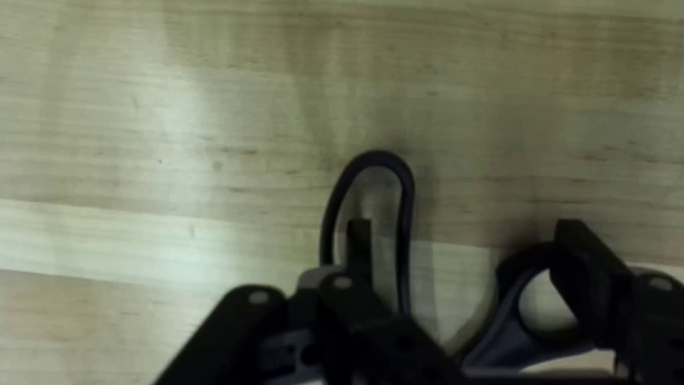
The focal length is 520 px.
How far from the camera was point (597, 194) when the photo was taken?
0.567 feet

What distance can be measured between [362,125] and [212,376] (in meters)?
0.110

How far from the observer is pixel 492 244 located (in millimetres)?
180

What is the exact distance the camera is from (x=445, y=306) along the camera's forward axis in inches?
7.30

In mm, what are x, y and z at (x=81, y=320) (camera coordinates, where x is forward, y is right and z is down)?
(207, -100, 49)

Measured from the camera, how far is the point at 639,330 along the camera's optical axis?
9.4cm

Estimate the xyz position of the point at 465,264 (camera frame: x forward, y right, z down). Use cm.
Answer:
(18.3, 4.4, 2.5)

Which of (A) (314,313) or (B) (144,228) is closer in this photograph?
(A) (314,313)

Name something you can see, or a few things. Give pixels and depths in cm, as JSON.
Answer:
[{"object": "scissors", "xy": [505, 339], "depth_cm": 17.9}]

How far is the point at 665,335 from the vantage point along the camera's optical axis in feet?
0.304

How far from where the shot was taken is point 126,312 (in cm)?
20.4

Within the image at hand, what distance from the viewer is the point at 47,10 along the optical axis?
19.2cm

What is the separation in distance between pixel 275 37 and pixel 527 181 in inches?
3.95

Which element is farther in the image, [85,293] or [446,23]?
[85,293]

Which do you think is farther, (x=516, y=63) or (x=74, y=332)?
(x=74, y=332)

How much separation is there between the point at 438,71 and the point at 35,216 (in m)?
0.159

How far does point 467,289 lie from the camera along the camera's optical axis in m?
0.184

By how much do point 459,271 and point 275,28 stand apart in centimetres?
10.7
